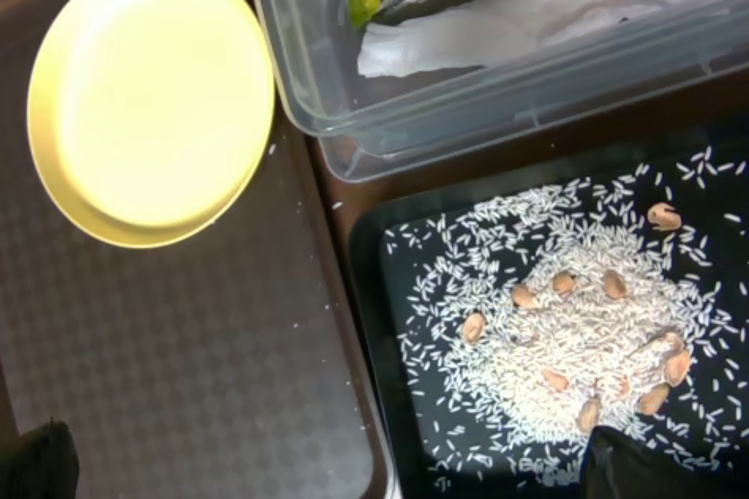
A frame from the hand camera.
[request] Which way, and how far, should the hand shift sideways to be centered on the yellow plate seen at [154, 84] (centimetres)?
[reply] Left: 11.7 centimetres
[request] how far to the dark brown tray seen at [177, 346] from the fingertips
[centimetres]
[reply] 27.5 centimetres
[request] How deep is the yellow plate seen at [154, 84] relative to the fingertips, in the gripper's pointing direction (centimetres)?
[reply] 29.9 centimetres
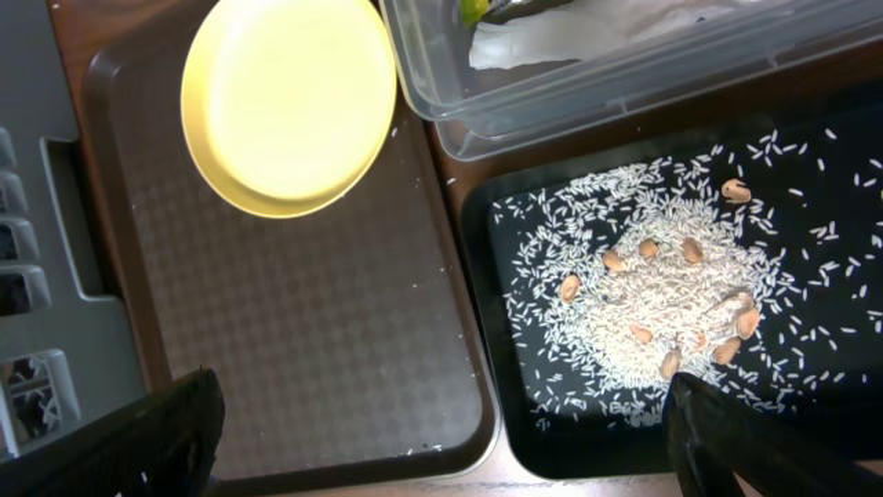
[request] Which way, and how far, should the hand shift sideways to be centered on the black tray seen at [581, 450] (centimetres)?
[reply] Right: 9.4 centimetres
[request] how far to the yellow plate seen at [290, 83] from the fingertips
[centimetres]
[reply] 32.3 centimetres
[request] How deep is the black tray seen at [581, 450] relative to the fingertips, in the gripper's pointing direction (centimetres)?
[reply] 14.0 centimetres
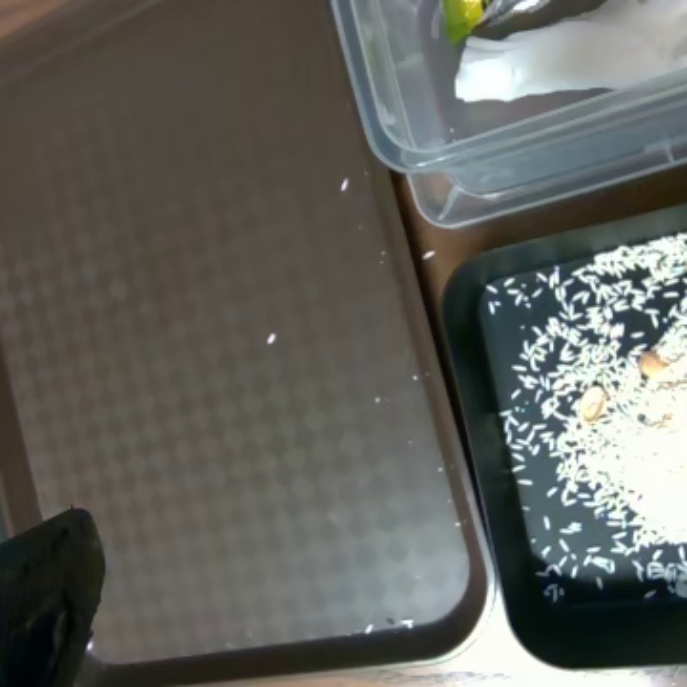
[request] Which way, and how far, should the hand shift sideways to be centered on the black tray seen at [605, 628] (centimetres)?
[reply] Right: 9.8 centimetres
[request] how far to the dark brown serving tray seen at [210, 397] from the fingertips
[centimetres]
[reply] 28.4 centimetres
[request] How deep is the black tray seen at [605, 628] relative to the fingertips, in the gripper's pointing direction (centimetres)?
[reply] 13.9 centimetres
